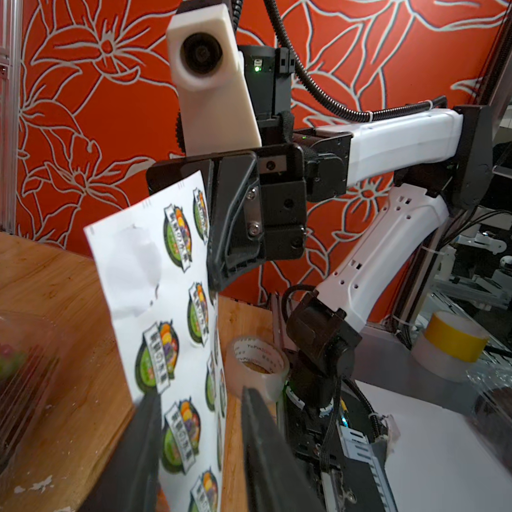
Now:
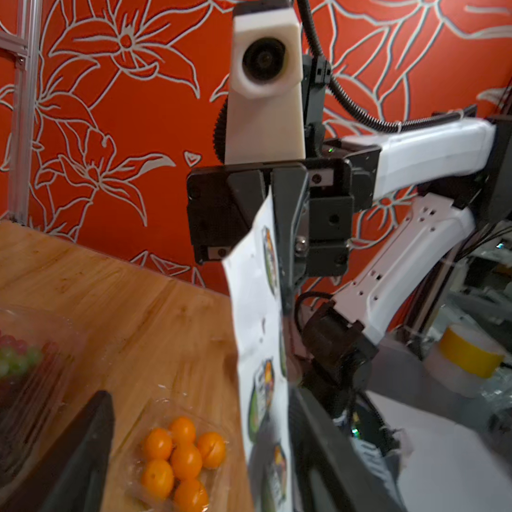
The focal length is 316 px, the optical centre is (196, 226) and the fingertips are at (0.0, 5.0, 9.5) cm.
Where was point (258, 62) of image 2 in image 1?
[196, 56]
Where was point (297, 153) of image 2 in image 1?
[252, 142]
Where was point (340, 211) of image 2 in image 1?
[293, 196]
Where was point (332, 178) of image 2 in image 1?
[285, 163]
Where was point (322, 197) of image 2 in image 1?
[275, 183]
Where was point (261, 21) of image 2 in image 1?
[193, 17]
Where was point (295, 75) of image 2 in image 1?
[232, 67]
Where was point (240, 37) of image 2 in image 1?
[175, 33]
